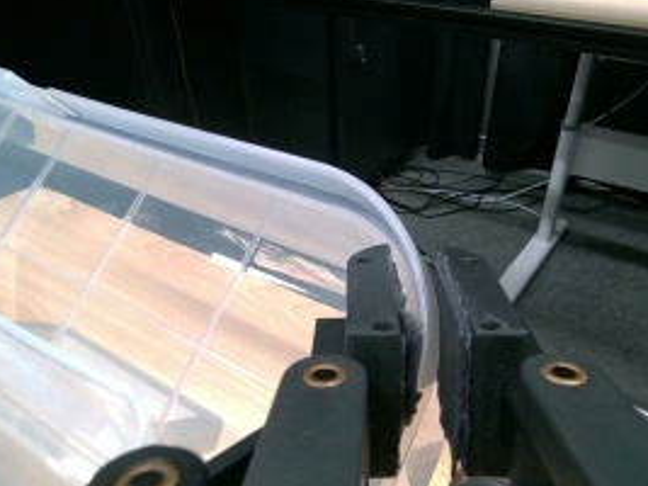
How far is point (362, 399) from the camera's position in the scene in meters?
0.066

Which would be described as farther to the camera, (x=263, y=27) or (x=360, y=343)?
(x=263, y=27)

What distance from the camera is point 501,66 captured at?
1765 mm

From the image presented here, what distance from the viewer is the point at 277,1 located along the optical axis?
1.094 meters

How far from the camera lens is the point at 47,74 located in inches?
49.43

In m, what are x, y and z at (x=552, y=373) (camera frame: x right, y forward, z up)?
(0.031, 0.069, -0.018)

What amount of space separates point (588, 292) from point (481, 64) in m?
0.902

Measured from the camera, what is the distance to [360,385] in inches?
2.68

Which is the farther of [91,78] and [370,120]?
[370,120]

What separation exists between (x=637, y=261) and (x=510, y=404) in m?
1.661

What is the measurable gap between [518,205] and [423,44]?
64.9 cm

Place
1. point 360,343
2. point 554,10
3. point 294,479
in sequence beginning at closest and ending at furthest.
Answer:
1. point 294,479
2. point 360,343
3. point 554,10

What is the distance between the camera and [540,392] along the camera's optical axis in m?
0.065

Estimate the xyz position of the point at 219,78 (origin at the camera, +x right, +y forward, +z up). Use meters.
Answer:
(-0.272, 1.429, 0.433)

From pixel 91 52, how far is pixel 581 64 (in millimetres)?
1183

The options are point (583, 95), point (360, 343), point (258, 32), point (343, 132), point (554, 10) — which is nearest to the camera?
point (360, 343)

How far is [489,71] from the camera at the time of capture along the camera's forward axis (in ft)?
5.987

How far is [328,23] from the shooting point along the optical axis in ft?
4.362

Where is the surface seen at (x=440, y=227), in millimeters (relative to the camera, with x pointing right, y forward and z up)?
(377, 1670, 50)

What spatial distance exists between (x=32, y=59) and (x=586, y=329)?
1437 millimetres

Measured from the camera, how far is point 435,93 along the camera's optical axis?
1.942 metres

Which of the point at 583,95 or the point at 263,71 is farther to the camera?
the point at 263,71

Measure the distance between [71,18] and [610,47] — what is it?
3.714ft
